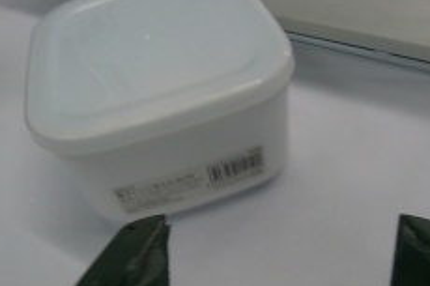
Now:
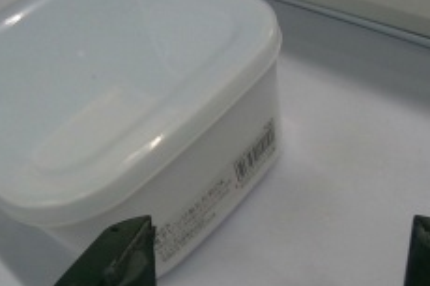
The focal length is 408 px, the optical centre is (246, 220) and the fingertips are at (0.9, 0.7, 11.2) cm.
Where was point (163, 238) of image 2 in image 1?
[128, 195]
